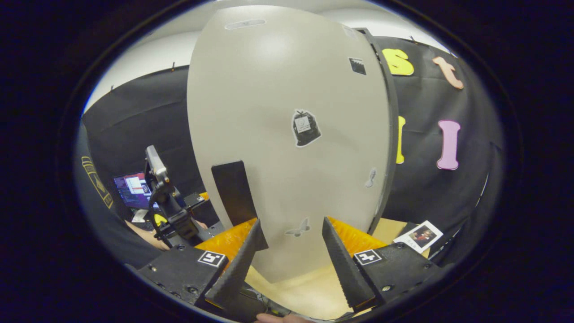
> Depth to the surface at (187,155), please. (in cm)
88.2 cm
> How far does the surface at (378,236) lie from the point of view of this shot, in cm?
51.2 cm
> the camera and the surface at (393,225) less than 30 cm apart?
nope
> Say the depth of the surface at (228,249). (in cm)
8.2 cm
> distance from the surface at (382,231) to the surface at (228,249), in cm?
75.3 cm
> Which is at a greater distance from the camera, the surface at (382,231) or the surface at (182,182)?
the surface at (182,182)
> So how far away from us is the surface at (407,165) in this picture, in cm?
56.7 cm
> Compute the norm of the vector from the surface at (378,236) to the surface at (187,155). (in cm)
133.7 cm
